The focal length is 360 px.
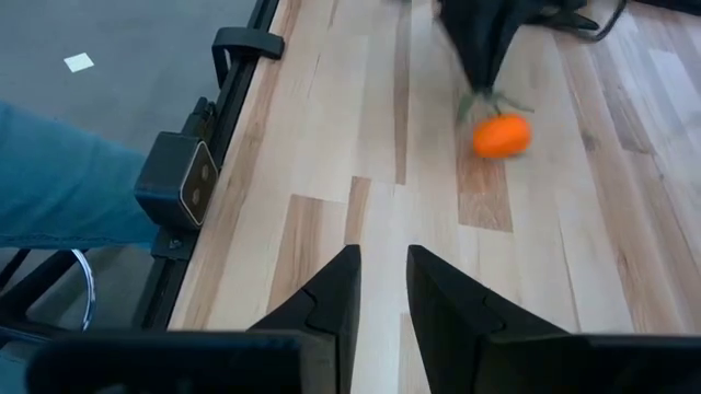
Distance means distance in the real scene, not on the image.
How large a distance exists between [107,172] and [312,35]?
34.3cm

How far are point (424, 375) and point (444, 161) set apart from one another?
0.168 meters

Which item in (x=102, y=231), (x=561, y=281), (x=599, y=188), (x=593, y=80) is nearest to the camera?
(x=561, y=281)

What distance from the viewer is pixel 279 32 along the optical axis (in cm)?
34.2

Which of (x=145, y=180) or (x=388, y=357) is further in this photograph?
(x=388, y=357)

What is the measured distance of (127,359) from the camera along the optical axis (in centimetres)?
3.6

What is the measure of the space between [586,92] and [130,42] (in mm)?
1544

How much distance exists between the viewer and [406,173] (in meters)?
0.288

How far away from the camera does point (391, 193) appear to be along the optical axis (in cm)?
27.6

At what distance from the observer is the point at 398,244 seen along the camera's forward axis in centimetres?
25.7

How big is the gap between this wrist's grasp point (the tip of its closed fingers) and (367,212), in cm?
15.6

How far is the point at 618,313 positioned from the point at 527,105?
0.203 metres

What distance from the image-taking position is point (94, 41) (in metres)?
1.324

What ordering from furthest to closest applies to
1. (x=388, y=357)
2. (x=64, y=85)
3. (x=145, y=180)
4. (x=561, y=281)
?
(x=64, y=85) > (x=561, y=281) > (x=388, y=357) > (x=145, y=180)

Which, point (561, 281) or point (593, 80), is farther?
point (593, 80)

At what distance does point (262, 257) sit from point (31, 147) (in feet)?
1.229

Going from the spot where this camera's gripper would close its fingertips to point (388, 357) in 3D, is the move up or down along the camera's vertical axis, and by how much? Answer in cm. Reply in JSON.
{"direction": "down", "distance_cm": 7.9}

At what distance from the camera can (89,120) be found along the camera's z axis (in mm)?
1160

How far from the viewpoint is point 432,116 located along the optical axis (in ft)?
1.064

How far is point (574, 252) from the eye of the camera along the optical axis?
281mm

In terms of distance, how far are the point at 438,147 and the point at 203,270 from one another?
210 millimetres

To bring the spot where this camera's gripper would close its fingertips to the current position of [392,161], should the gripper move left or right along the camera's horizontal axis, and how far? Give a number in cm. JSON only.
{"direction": "right", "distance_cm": 2.4}

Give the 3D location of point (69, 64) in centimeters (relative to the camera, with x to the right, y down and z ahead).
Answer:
(-100.0, -48.3, 125.4)

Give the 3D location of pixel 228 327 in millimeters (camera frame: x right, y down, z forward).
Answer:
(-73, 76, 211)

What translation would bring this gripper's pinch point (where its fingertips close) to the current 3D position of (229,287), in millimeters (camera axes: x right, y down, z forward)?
(-86, 36, 112)

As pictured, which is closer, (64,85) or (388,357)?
(388,357)

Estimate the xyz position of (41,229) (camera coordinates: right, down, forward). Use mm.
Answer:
(-393, 38, 448)
